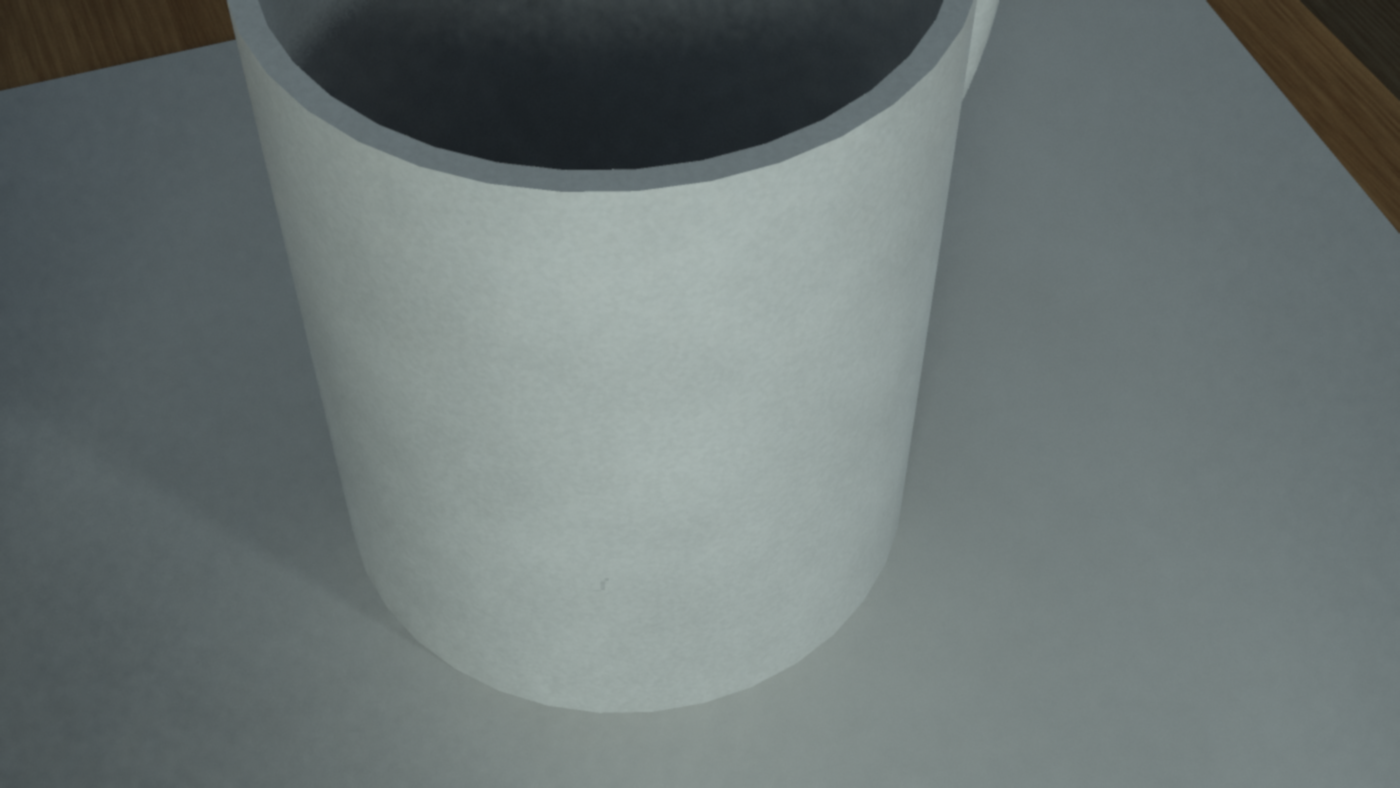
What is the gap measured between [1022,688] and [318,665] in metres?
0.098

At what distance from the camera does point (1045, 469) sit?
283 millimetres

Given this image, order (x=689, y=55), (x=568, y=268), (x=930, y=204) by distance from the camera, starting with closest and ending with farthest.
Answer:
(x=568, y=268) < (x=930, y=204) < (x=689, y=55)

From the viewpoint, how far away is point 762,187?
0.184 meters

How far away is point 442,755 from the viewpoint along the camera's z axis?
25.2 centimetres

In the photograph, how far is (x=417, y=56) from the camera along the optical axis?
0.254 meters

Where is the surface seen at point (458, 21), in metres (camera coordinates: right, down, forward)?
(-0.033, -0.051, 0.256)

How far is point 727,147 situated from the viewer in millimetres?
279

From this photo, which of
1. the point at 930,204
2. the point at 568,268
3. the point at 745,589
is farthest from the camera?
the point at 745,589

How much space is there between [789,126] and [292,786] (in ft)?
0.375

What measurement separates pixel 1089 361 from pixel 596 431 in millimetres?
115

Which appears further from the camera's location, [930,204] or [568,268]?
[930,204]

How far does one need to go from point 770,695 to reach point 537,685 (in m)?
0.032

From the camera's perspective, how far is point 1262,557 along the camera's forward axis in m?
0.273

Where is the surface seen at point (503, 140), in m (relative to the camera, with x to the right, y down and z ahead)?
(-0.029, -0.037, 0.276)

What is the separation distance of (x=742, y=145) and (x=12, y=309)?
0.122 metres

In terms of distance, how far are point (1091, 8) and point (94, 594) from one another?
0.680 feet

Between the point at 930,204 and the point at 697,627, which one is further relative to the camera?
the point at 697,627

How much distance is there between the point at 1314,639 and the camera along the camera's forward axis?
264 millimetres

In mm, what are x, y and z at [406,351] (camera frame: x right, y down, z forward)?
(-32, -5, 207)

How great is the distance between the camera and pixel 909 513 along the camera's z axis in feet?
0.910

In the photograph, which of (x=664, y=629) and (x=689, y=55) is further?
(x=689, y=55)

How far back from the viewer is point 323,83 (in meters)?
0.237
